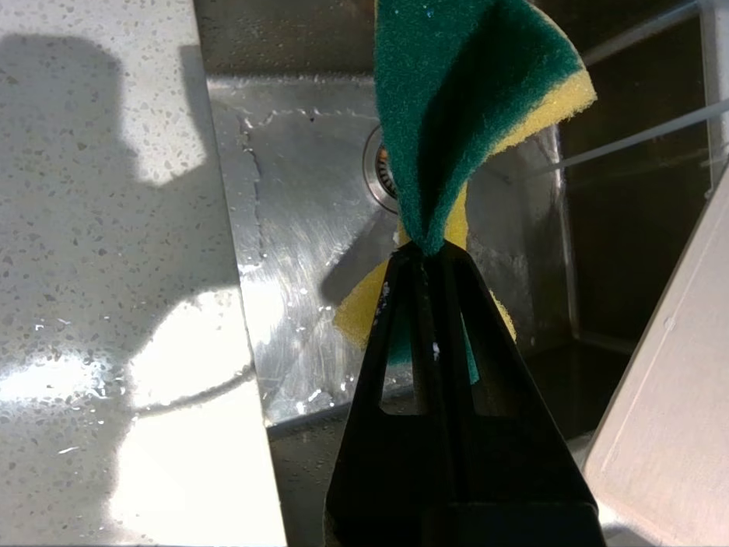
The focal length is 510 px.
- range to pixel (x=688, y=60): 53.5 cm
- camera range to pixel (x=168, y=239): 30.6 cm
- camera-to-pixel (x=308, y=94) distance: 57.0 cm
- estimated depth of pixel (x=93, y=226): 29.0 cm
